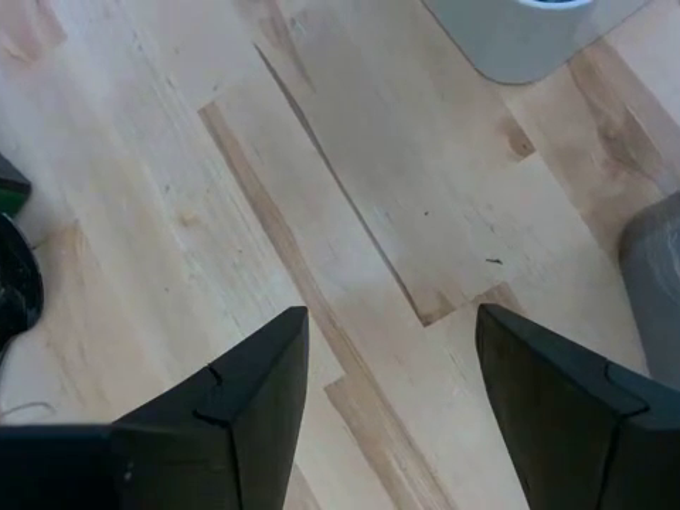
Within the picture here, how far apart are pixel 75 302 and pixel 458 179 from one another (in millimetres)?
210

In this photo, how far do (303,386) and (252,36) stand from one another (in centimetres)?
20.4

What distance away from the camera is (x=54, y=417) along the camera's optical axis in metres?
0.25

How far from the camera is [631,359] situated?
199 millimetres

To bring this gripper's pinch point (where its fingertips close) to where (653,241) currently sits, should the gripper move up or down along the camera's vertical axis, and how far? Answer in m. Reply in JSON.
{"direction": "up", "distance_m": 0.023}

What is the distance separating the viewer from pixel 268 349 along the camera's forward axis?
0.08 m

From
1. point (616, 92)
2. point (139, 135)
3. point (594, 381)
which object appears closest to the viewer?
point (594, 381)

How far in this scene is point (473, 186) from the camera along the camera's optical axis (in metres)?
0.21

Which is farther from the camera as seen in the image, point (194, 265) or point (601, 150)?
point (194, 265)

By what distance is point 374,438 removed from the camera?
0.22 meters

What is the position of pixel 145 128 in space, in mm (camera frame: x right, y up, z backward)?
(-103, 68, -249)

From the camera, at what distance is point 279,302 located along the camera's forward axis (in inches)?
9.08

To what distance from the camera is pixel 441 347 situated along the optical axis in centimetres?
21.5

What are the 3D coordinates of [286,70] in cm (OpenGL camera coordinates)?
(-2.7, 9.4, -23.6)

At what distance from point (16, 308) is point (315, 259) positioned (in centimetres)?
16.0

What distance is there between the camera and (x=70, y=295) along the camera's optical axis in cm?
25.3

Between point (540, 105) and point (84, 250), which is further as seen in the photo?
point (84, 250)

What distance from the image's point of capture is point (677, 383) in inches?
7.10

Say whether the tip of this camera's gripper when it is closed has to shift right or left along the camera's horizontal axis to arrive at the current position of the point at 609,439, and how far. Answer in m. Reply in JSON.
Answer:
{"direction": "right", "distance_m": 0.020}

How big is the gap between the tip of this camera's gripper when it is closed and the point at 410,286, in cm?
11.2

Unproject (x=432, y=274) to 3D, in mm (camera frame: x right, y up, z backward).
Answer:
(44, -9, -217)

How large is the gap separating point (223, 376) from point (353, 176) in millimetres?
167

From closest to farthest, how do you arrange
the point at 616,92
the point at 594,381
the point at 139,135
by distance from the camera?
the point at 594,381
the point at 616,92
the point at 139,135

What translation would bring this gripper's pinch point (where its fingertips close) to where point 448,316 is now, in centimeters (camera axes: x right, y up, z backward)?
(3.6, -1.1, -10.6)

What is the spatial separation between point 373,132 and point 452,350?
0.365ft

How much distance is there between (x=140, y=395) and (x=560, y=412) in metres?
0.23

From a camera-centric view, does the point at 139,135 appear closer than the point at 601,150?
No
